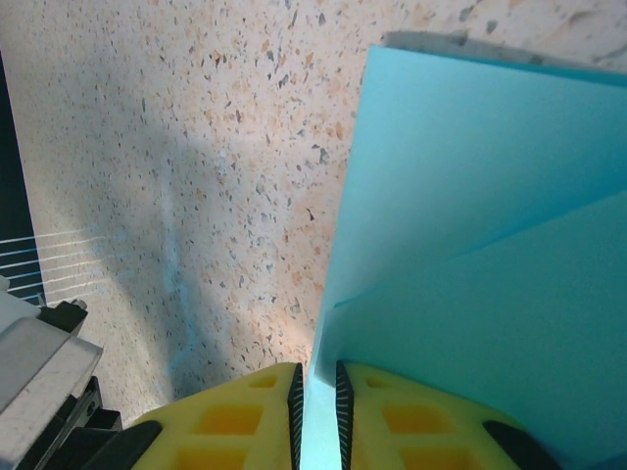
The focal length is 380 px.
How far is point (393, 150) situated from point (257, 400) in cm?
5.3

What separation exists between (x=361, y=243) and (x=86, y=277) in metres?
0.294

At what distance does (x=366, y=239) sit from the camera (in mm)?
82

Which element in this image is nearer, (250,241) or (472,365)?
(472,365)

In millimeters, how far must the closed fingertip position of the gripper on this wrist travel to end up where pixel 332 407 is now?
13

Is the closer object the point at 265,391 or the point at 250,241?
the point at 265,391

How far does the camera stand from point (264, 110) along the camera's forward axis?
0.334 feet

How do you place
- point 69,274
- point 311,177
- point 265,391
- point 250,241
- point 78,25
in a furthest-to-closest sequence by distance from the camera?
1. point 69,274
2. point 78,25
3. point 250,241
4. point 311,177
5. point 265,391

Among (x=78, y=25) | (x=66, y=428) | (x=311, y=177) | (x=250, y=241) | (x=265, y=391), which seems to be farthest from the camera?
(x=78, y=25)

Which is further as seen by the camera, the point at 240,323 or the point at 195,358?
the point at 195,358

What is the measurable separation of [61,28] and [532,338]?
288 millimetres

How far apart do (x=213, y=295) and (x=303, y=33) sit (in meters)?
0.096

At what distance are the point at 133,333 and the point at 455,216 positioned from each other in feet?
0.733

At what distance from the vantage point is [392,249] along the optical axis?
77 millimetres

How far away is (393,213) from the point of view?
0.075m

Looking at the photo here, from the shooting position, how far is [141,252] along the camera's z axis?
19.5cm

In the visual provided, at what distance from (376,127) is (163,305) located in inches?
5.97

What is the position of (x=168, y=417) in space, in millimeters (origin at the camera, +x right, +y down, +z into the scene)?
(-25, 30, 64)

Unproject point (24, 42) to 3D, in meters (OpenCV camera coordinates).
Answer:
(-0.241, -0.163, 0.315)

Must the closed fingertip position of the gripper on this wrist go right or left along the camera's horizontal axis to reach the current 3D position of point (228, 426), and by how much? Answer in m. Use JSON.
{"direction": "left", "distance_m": 0.017}

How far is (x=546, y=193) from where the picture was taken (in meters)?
0.055

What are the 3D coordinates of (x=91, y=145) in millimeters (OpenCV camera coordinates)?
(-133, -56, 226)

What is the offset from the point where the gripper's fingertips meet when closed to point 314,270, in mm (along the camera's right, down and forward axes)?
(-1, -26, 6)

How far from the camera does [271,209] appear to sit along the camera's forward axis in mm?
107

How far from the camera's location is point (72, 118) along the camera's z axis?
24.9 centimetres

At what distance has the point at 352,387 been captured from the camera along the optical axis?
0.075 metres

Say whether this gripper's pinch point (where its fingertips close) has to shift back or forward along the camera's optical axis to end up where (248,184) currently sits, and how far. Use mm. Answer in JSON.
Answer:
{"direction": "forward", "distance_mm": 21}
